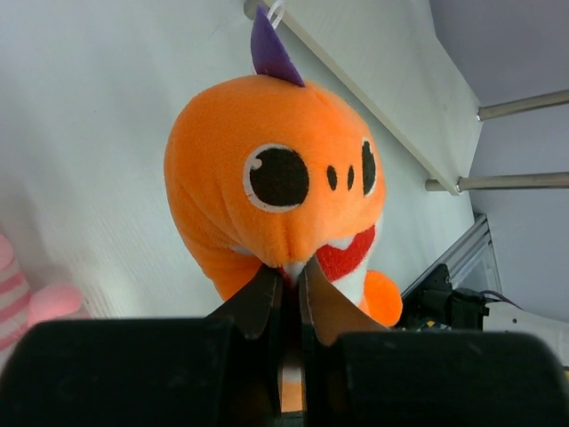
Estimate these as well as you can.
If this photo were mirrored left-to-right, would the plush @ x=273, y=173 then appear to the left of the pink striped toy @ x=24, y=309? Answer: Yes.
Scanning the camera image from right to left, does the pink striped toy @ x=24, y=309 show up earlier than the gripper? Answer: No.
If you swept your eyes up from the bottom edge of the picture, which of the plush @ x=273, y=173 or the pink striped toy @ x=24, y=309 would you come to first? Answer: The pink striped toy.
